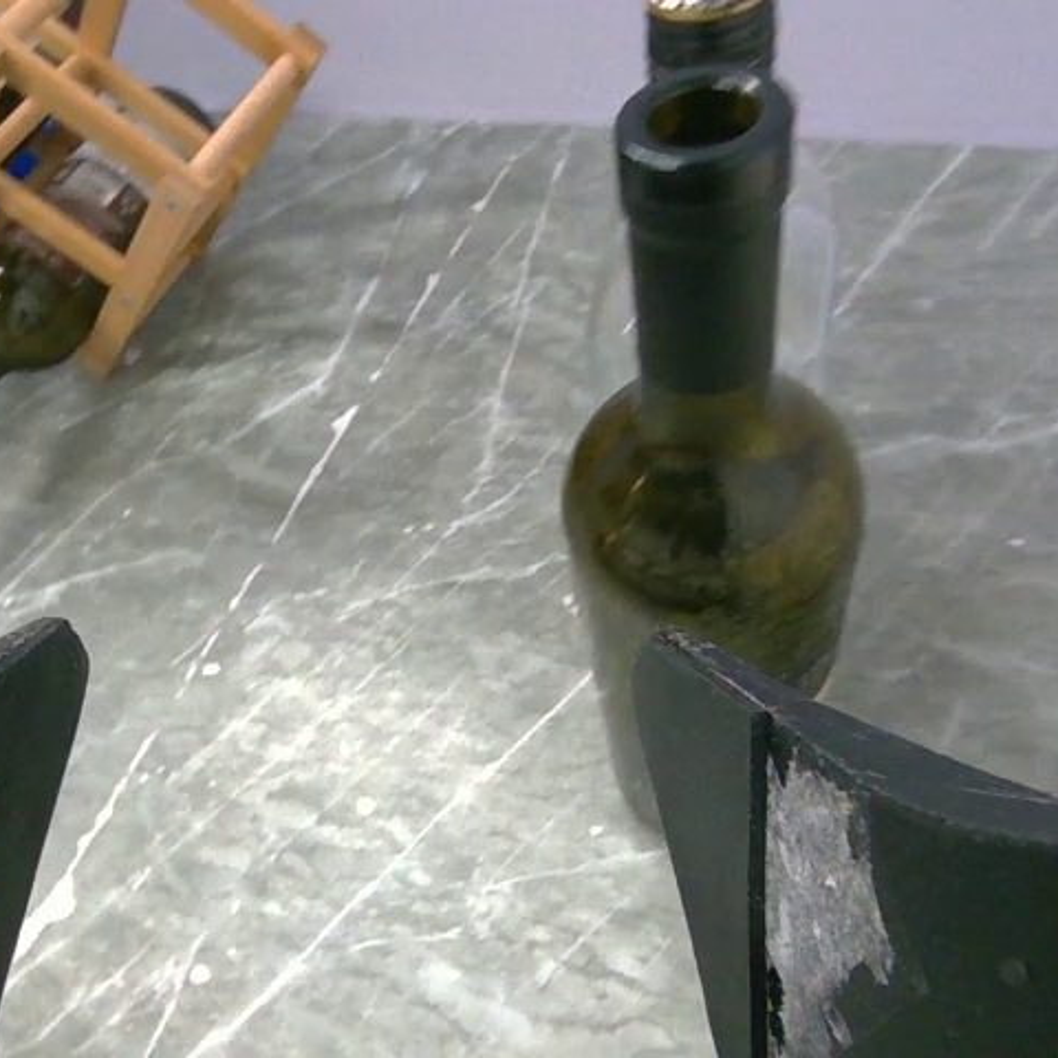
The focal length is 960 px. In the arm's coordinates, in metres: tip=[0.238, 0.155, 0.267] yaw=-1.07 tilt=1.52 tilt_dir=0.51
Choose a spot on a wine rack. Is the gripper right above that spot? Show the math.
Wine rack: at (42, 67)
Spot straight below the gripper: (559, 989)
Offset right in the picture: about -0.167 m
Offset up in the picture: about 0.339 m
Picture right, in the arm's axes = (cos(yaw), sin(yaw)) = (cos(-1.07), sin(-1.07)) = (0.480, -0.877)
Picture up, in the arm's axes = (-sin(yaw), cos(yaw)) = (0.877, 0.480)
Move = offset right * picture right + offset up * picture up = -0.167 * (0.480, -0.877) + 0.339 * (0.877, 0.480) = (0.217, 0.309) m
New position = tip + move = (0.238, 0.155) + (0.217, 0.309) = (0.455, 0.464) m
Length of the move = sqrt(0.217^2 + 0.309^2) = 0.378 m
Lined up (within 0.02 m)? 0.378 >= 0.02, so no
